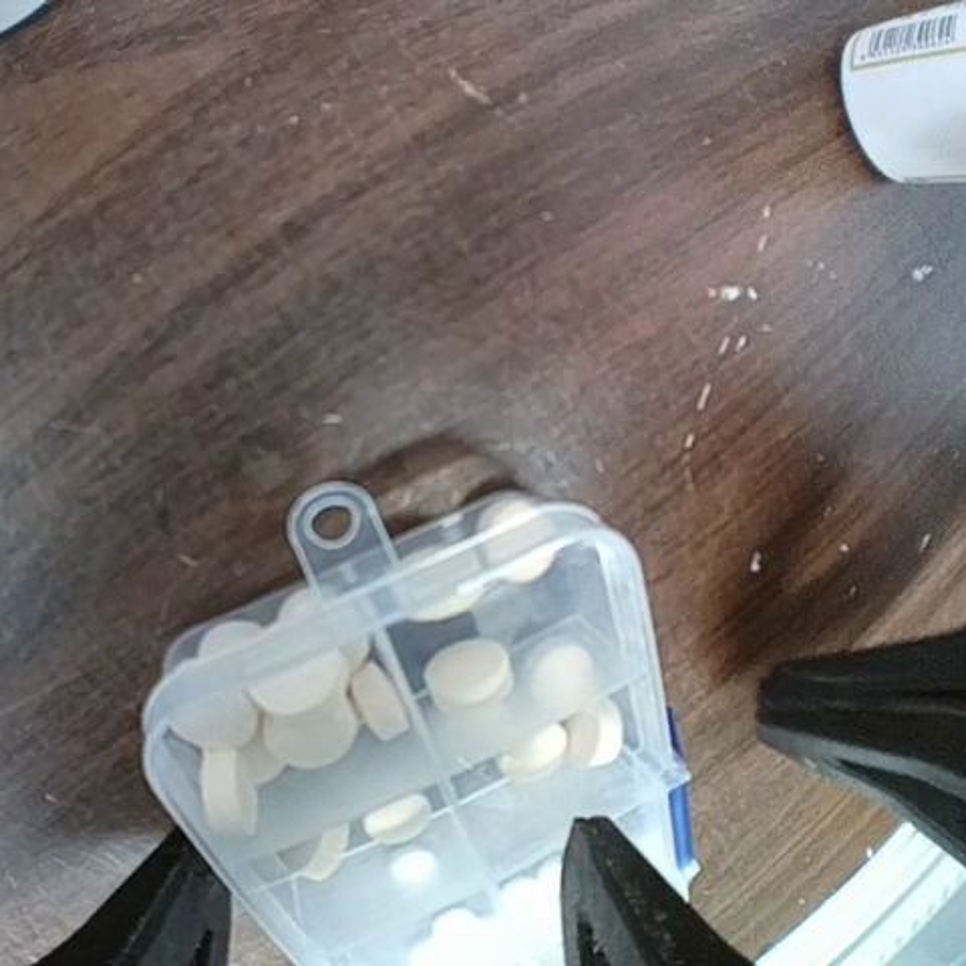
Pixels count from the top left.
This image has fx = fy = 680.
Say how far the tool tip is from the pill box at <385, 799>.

0.5 inches

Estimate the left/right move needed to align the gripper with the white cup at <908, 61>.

3.5 inches to the right

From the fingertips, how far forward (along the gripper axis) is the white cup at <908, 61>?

1.5 inches

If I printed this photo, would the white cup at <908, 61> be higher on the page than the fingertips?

yes

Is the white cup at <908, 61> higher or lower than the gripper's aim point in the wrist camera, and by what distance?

4.9 inches up

